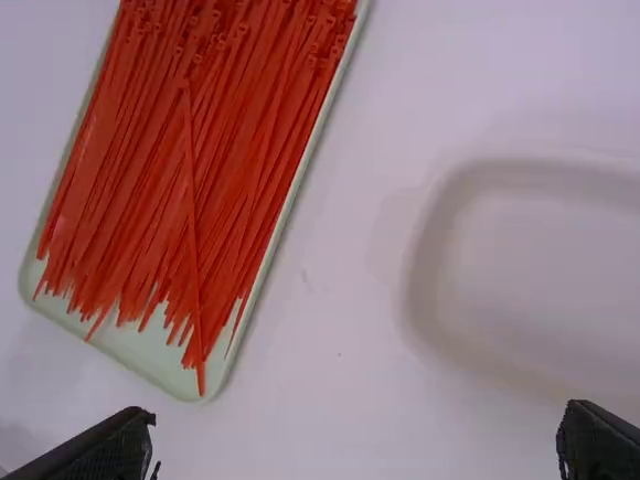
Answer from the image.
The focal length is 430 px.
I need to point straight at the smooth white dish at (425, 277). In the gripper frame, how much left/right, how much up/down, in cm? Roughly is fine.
Right: 4 cm; down: 6 cm
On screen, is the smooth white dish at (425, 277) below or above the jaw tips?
Above
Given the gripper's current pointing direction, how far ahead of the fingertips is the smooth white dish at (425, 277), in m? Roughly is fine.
0.18 m
